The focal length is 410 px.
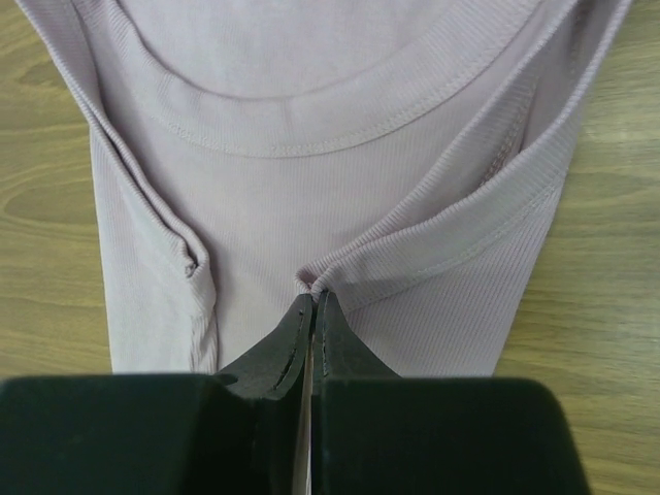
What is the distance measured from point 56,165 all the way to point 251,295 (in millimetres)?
153

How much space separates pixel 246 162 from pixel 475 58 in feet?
0.336

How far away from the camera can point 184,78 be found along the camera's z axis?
190mm

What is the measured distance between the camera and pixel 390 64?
0.151 metres

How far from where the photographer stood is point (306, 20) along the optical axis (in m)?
0.161

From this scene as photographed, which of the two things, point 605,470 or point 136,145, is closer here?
point 605,470

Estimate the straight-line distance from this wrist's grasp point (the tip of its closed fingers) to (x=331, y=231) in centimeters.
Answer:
3.8

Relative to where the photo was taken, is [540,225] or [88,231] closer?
[540,225]

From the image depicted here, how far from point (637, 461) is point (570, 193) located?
101mm

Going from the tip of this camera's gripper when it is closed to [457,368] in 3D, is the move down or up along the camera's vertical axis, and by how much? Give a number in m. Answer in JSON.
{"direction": "down", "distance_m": 0.028}

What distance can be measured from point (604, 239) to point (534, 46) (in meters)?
0.068

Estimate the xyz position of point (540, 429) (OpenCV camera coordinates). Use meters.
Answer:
(0.016, 0.014, 0.031)

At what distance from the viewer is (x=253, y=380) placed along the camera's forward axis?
0.073 meters

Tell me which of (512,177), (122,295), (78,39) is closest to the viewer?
(512,177)

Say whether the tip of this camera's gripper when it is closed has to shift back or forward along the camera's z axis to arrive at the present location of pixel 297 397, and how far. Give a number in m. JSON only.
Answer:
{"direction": "back", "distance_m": 0.109}

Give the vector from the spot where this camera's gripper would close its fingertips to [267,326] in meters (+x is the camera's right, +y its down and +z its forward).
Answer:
(-0.026, 0.018, 0.050)

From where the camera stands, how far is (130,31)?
0.639 feet

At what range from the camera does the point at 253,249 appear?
7.53 inches

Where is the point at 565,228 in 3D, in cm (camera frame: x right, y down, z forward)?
(8.1, -0.8, 14.1)

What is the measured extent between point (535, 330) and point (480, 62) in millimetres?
99

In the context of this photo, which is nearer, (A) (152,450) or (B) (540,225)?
(A) (152,450)

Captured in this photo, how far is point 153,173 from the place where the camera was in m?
0.206

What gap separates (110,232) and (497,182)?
20.0 centimetres

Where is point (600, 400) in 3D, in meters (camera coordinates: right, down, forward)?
(0.099, 0.055, 0.148)

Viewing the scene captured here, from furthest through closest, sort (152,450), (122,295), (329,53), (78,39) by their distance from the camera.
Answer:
(122,295), (78,39), (329,53), (152,450)

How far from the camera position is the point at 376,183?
0.163 metres

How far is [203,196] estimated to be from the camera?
198mm
